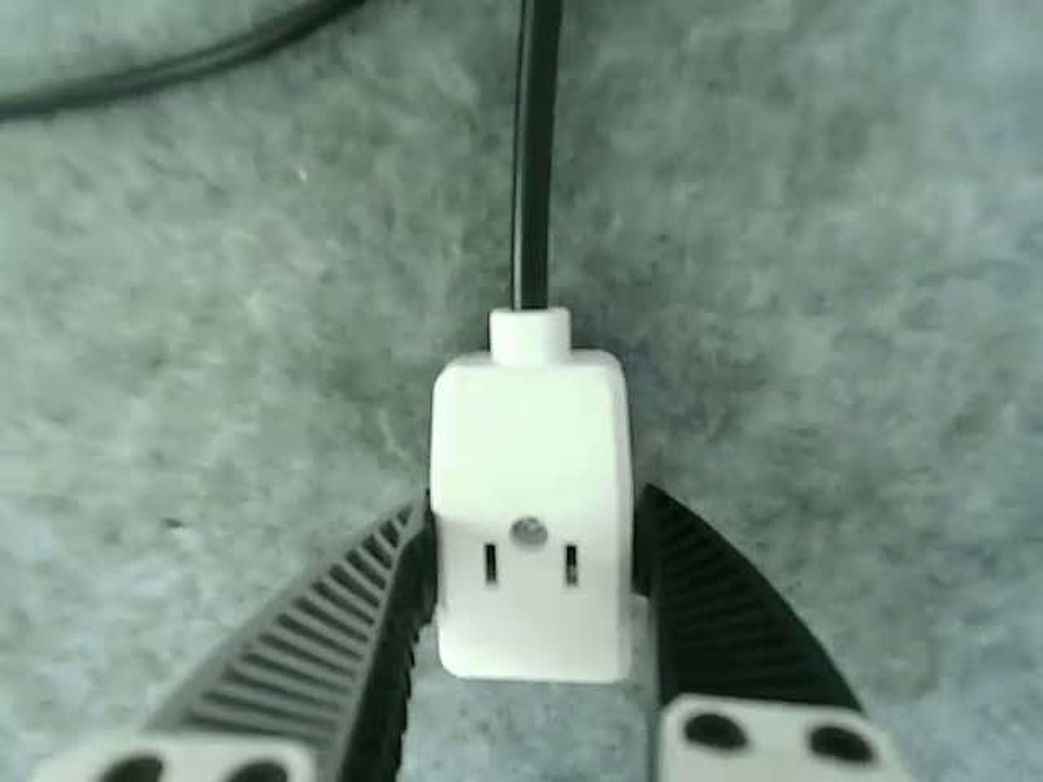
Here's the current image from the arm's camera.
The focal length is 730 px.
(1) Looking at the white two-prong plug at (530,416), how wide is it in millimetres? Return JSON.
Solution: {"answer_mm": 30}
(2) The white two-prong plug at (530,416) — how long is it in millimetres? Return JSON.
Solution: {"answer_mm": 56}
